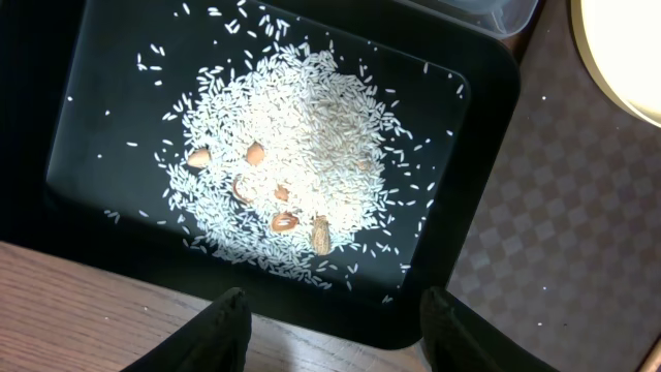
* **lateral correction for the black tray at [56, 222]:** left
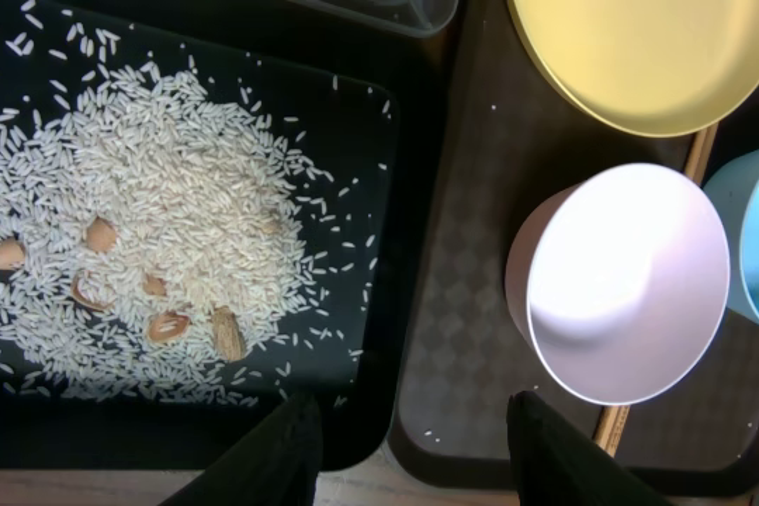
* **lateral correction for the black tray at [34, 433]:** left
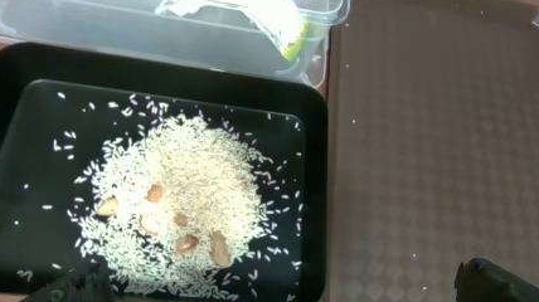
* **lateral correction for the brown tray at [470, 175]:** right
